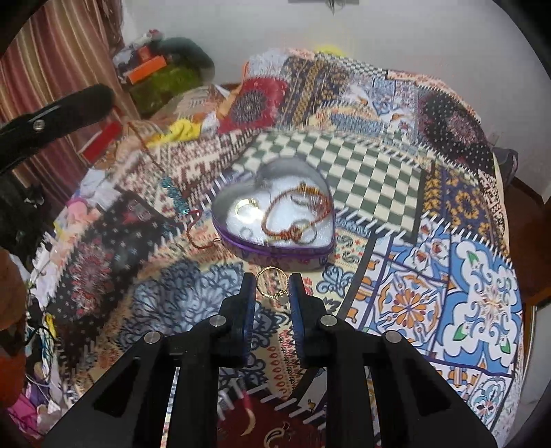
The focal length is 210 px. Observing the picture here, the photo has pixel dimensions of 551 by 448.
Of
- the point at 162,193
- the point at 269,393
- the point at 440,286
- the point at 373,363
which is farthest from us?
the point at 162,193

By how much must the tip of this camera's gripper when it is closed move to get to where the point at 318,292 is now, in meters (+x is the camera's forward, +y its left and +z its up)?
(0.022, -0.036, -0.012)

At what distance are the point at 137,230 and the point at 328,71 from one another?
591 millimetres

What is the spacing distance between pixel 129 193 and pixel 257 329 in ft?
0.806

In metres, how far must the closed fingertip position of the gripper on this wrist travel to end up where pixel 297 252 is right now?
0.033

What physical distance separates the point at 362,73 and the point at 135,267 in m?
0.741

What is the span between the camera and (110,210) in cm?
23.0

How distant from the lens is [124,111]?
1267 mm

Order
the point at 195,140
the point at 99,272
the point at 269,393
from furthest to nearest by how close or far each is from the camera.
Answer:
the point at 195,140, the point at 99,272, the point at 269,393

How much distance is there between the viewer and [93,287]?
17.7 centimetres

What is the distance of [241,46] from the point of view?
107.1 cm

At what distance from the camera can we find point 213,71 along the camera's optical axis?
1.322 metres

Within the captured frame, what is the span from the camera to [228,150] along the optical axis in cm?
26.2

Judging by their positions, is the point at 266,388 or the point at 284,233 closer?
the point at 266,388

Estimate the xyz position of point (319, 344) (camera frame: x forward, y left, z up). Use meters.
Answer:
(0.069, -0.019, -0.043)

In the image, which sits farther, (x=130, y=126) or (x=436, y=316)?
(x=130, y=126)

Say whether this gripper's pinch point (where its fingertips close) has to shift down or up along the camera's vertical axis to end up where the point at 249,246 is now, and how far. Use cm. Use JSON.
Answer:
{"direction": "up", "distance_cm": 2.3}

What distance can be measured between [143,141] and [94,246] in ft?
2.328

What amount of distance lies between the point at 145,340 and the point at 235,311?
4.0cm

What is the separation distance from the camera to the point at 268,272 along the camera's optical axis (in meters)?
0.164

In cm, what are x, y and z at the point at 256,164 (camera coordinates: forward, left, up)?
(23.2, 1.4, 7.1)

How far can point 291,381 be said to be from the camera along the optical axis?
0.109 meters

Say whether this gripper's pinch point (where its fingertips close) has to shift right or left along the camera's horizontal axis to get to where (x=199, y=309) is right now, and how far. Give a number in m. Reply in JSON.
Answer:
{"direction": "left", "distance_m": 0.053}

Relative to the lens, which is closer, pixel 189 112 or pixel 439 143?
pixel 439 143

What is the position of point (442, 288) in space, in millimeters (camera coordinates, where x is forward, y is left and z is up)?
(129, -145, -51)

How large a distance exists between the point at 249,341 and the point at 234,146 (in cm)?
24.5

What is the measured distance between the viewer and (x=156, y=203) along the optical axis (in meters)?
0.239
